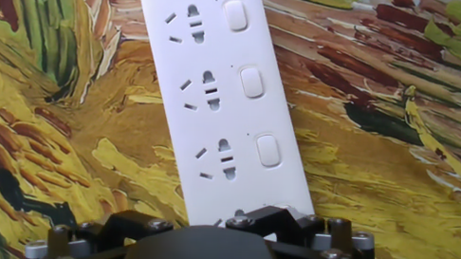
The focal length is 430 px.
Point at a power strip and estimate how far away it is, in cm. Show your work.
Position in the image: (223, 97)
Opposite edges: (165, 112), (283, 86)
Size in the image = √((283 - 165)² + (112 - 86)²) = 121 px
Real size ≈ 7.1 cm
Distance from the camera = focal length × real size / size in the image = 430 × 7.1 / 121 = 25.2 cm
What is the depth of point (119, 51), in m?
0.281
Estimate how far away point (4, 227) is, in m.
0.268
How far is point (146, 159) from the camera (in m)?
0.275
